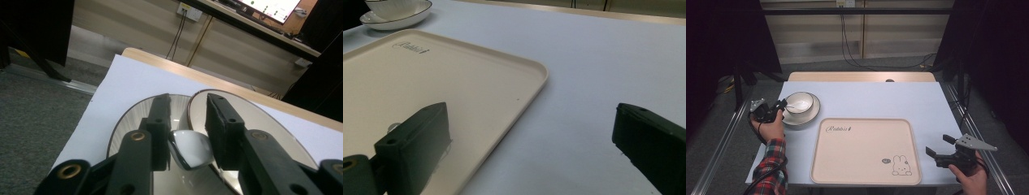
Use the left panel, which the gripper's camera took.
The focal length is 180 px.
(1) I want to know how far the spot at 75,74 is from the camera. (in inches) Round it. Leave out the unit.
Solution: 47
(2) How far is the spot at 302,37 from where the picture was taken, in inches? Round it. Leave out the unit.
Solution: 67
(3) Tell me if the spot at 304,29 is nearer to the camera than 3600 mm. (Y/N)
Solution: Y
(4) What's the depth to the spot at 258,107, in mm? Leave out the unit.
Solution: 177
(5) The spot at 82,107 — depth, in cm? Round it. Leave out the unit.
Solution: 102
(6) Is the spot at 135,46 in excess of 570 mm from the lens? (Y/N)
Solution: Y
